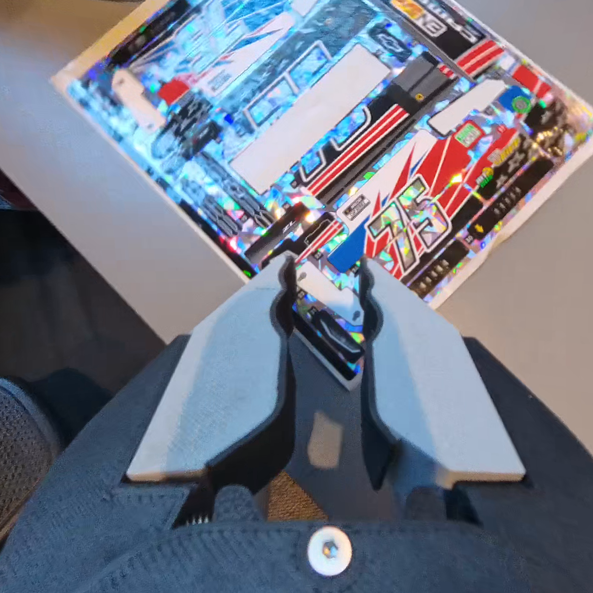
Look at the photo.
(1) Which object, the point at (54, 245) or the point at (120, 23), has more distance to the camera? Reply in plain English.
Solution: Between the point at (54, 245) and the point at (120, 23), the one lying at greater depth is the point at (54, 245).
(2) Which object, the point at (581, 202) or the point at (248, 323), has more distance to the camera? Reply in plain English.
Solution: Between the point at (581, 202) and the point at (248, 323), the one lying at greater depth is the point at (581, 202).
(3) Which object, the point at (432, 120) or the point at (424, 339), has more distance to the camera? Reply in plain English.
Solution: Between the point at (432, 120) and the point at (424, 339), the one lying at greater depth is the point at (432, 120).
